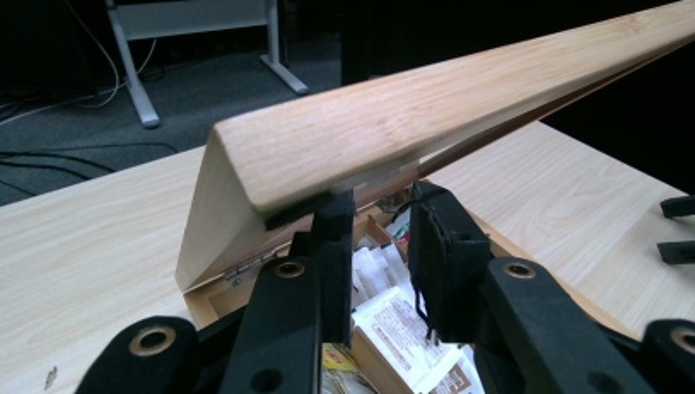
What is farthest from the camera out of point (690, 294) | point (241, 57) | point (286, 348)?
point (241, 57)

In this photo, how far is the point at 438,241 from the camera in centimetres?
7.9

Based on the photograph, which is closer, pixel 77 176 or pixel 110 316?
pixel 110 316

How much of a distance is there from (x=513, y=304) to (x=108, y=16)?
6.810ft

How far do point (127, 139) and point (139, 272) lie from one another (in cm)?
149.1

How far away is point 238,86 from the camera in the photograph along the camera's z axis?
203.7 cm

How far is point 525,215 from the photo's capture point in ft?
1.438

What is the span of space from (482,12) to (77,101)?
1826 mm

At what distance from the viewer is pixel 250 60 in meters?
2.319

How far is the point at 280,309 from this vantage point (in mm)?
62

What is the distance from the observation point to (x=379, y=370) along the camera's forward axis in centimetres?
22.1

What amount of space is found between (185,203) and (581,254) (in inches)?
17.18

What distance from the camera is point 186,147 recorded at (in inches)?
61.90

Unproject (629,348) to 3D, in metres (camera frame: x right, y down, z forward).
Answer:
(0.048, 0.026, 0.062)

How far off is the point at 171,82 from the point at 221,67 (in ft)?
1.074

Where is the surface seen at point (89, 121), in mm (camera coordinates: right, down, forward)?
(-1152, -336, 1650)

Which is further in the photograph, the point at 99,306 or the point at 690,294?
the point at 690,294

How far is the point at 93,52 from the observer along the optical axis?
5.919 feet

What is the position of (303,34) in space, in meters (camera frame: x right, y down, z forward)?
(-0.334, -1.220, 2.775)

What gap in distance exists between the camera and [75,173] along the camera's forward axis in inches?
54.59

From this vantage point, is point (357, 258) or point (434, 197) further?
point (357, 258)

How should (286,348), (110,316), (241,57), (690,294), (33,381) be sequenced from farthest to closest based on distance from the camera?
(241,57) > (690,294) > (110,316) > (33,381) > (286,348)
